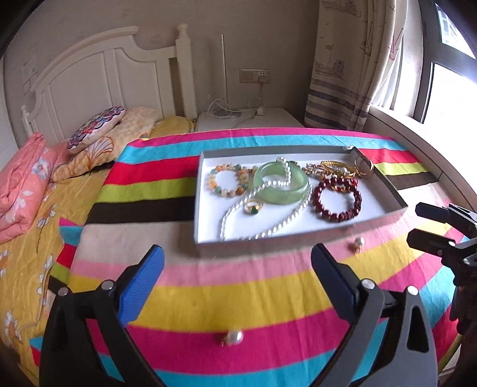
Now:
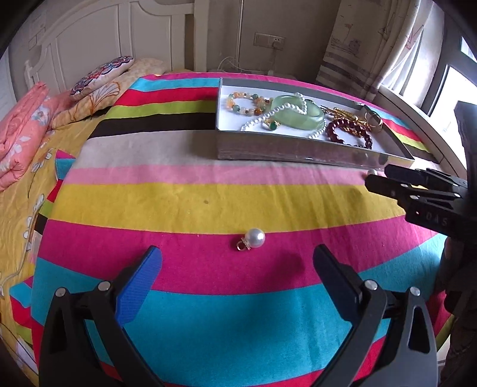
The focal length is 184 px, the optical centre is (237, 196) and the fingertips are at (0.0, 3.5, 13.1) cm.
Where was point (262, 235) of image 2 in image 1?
[240, 334]
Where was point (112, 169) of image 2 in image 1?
[111, 266]
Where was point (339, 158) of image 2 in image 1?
[322, 236]
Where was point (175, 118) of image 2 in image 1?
[160, 205]
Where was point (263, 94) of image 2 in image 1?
[246, 162]
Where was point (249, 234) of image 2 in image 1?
[230, 335]
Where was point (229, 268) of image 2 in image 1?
[216, 358]
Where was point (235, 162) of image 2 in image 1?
[218, 260]
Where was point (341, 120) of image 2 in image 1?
[328, 179]
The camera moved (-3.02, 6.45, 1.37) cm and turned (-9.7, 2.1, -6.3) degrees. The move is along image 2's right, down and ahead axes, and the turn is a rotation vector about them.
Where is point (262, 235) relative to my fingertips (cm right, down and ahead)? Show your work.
Match in image 1: (240, 334)
Lens distortion: too large to triangulate
Depth by eye ≈ 12.0 cm
Right of the camera = (x - centre x) * depth / focal length = (262 - 237) * 12.0 / 184 = 1.6 cm
Down from the camera = (y - centre y) * depth / focal length = (235 - 196) * 12.0 / 184 = 2.5 cm
From the fingertips = (right, down, depth) - fingertips = (1.6, 2.5, 12.0) - (0.0, 3.5, 13.1) = (1.6, -1.0, -1.1) cm
If I closed now, would that point be between the fingertips? maybe
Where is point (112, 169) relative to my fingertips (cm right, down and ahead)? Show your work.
Match in image 1: (111, 266)
Lens distortion: too large to triangulate
Depth by eye ≈ 15.8 cm
Right of the camera ≈ -13.1 cm
Down from the camera ≈ -2.8 cm
From the fingertips = (right, down, depth) - fingertips = (-13.1, -2.8, 15.8) - (0.0, 3.5, 13.1) = (-13.1, -6.3, 2.7) cm
If I closed now, would that point be between the fingertips? no
